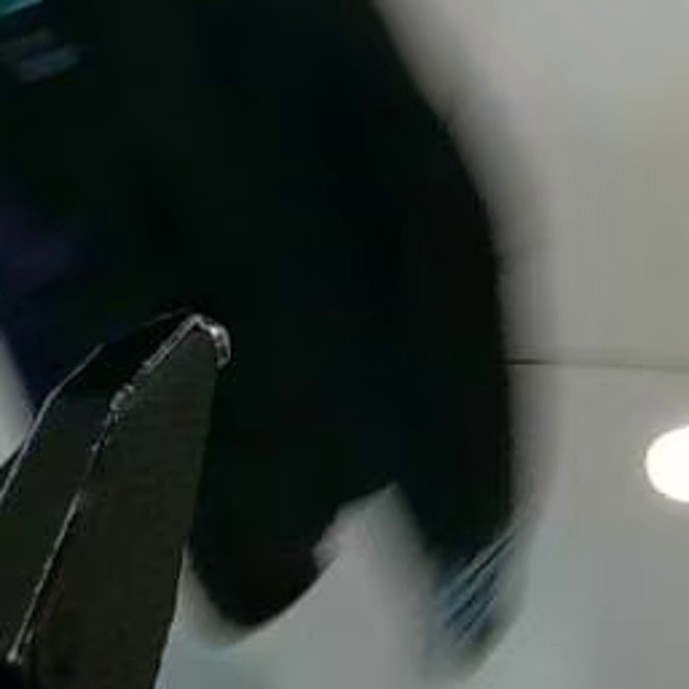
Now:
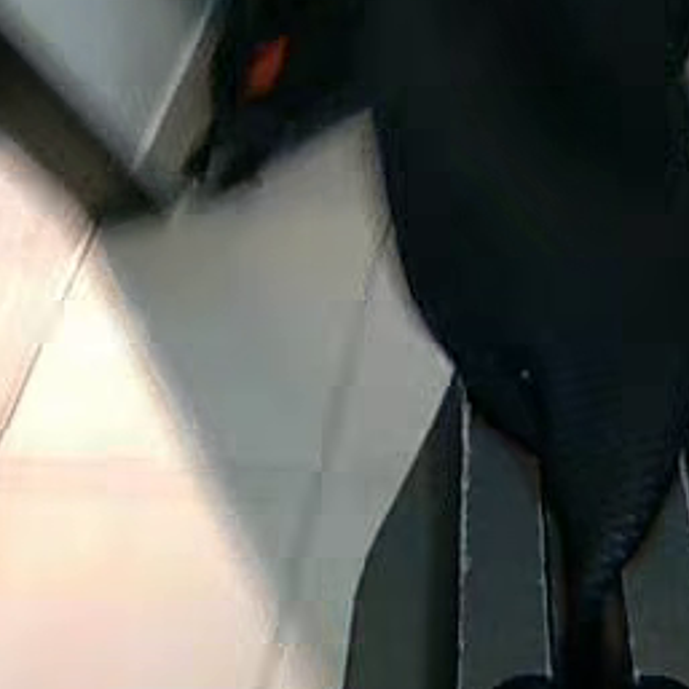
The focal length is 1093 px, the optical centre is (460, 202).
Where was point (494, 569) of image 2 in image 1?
on the gripper
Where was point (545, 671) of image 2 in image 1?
on the gripper
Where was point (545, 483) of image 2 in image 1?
on the gripper
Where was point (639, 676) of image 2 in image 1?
on the gripper
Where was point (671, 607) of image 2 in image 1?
on the gripper
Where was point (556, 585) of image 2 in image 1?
on the gripper
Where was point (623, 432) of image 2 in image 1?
on the gripper
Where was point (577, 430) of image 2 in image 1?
on the gripper
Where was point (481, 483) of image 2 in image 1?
on the gripper
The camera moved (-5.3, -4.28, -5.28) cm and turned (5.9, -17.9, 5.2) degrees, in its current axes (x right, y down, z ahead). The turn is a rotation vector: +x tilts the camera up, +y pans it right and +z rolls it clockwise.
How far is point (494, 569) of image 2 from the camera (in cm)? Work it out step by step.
In image 1: it moves with the camera, so can't triangulate
Depth ≈ 7.5 cm
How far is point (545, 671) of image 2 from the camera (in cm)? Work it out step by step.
In image 1: it moves with the camera, so can't triangulate
Depth ≈ 7.1 cm
